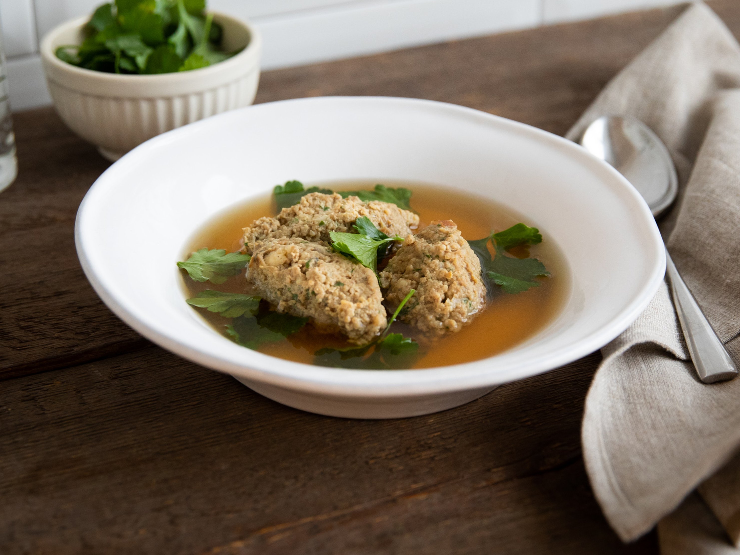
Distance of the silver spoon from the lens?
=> Roughly 0.625 meters
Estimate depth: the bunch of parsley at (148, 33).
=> Roughly 0.652 meters
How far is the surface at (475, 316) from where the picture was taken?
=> Roughly 0.529 meters
